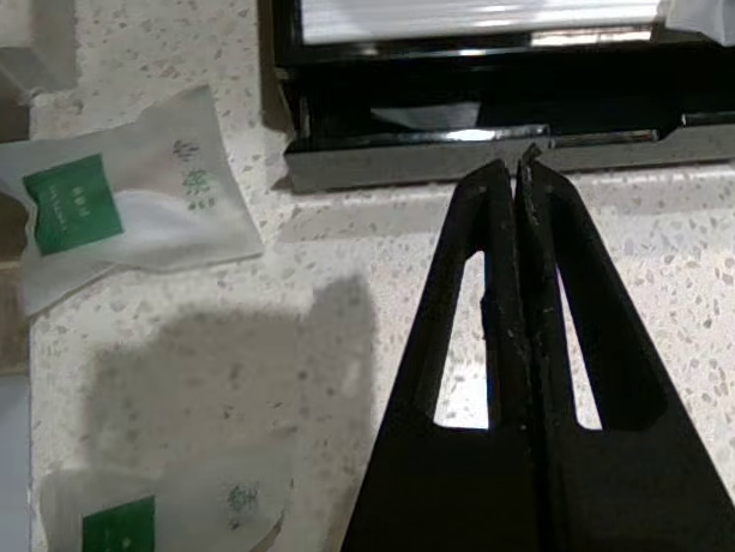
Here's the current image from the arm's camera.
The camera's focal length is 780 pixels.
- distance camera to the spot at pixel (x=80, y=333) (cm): 29.3
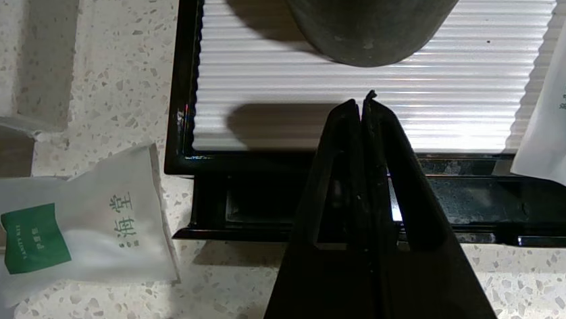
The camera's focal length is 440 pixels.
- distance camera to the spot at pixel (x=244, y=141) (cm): 16.4
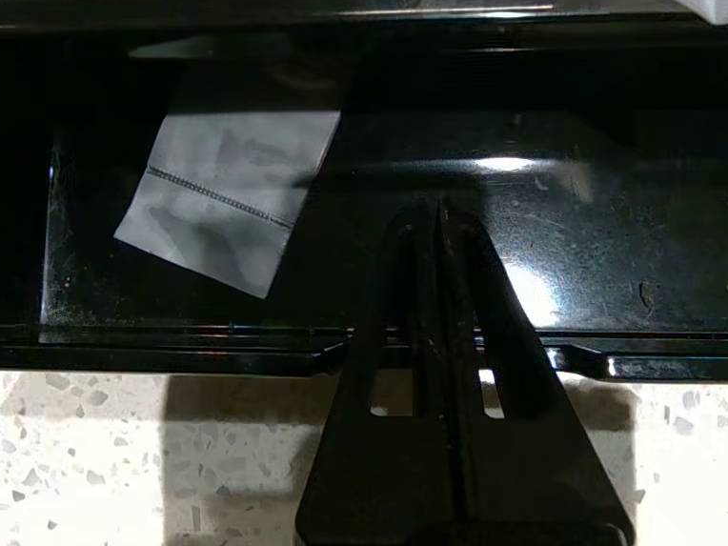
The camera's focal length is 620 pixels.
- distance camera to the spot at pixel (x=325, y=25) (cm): 9.4
